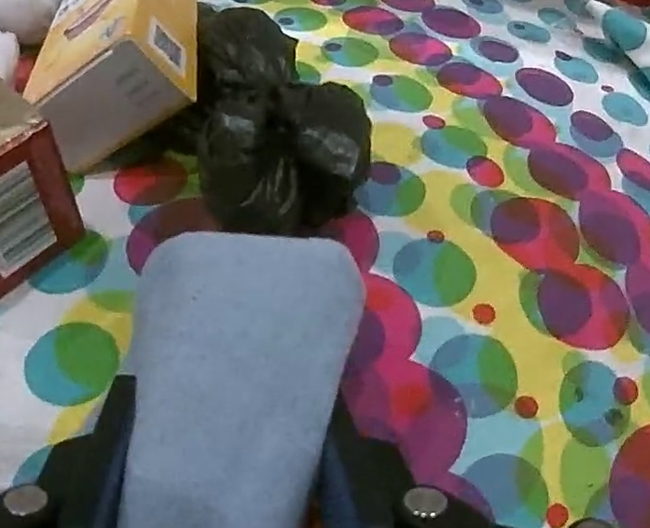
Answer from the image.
### What is the distance between the camera and point x=14, y=298 in centimetres? No need to be exact.
14 cm

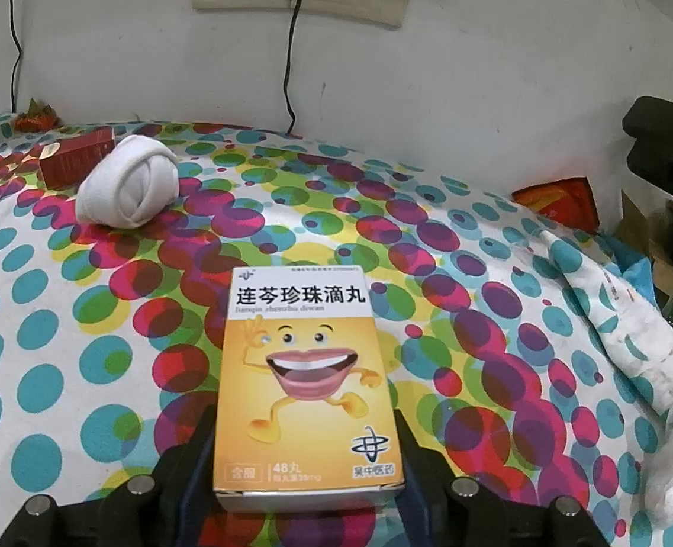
### What is the distance between the camera and point x=179, y=237 in centimetres? No need to be exact.
19 cm

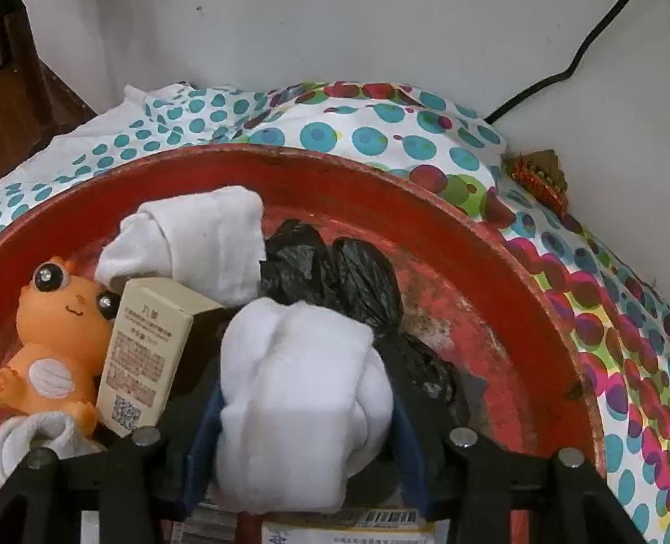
### What is the distance between the camera and point x=114, y=159 in centimetres? No need to be exact.
43 cm

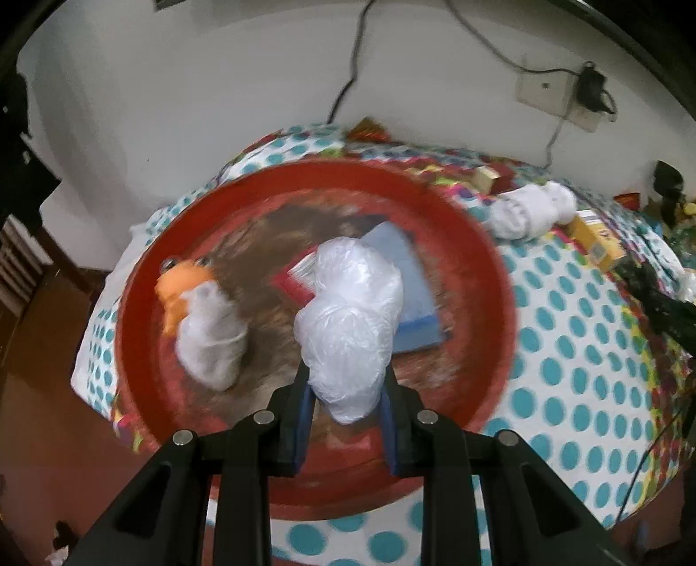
### What is the distance between the camera and point x=552, y=451 in centimetres? No need to be exact.
13 cm

